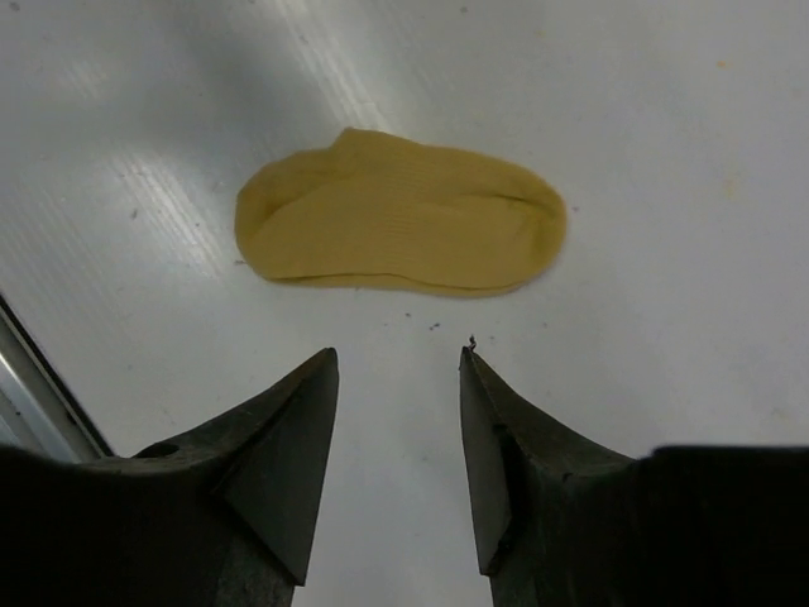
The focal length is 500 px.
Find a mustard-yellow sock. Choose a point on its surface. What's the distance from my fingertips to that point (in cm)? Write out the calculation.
Where the fingertips would meet: at (396, 362), depth ≈ 14.9 cm
Mustard-yellow sock: at (377, 209), depth ≈ 25.4 cm
Ahead = object depth − fingertip depth = 25.4 − 14.9 = 10.5 cm
Right of the fingertips ≈ -1.4 cm
Down from the fingertips ≈ -6.5 cm
Total distance = √(ahead² + right² + down²) = √(10.5² + (-1.4)² + (-6.5)²) = 12.4 cm
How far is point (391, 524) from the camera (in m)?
0.280
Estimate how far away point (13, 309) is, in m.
0.251
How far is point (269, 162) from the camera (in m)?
0.259
